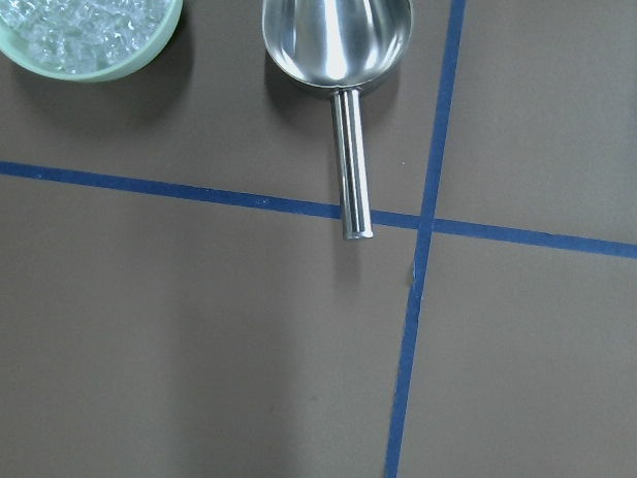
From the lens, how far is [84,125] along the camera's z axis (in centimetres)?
35.1

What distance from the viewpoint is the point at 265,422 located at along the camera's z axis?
0.352 m

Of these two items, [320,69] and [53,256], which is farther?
[53,256]

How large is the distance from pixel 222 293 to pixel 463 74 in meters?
0.235

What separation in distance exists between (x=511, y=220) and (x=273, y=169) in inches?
6.91

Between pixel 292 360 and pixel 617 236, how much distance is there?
0.250 m

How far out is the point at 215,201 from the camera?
1.147 ft

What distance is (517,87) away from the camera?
34.1 cm

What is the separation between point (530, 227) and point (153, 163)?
0.910 feet

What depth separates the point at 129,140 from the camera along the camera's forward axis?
0.350 metres

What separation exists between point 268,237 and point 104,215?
12.3cm

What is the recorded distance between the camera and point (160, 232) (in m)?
0.351

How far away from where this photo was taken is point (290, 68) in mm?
308

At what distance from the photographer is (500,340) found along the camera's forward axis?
0.345 metres

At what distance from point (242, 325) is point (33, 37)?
0.240 metres

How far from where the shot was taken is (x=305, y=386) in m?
0.350

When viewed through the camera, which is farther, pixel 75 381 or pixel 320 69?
pixel 75 381

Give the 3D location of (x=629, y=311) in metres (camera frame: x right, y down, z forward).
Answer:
(0.222, 0.052, 0.342)

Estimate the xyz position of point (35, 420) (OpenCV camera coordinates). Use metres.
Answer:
(-0.213, 0.137, 0.357)

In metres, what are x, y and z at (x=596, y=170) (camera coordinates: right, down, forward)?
(0.198, -0.049, 0.341)

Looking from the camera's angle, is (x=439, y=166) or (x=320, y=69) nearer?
(x=320, y=69)
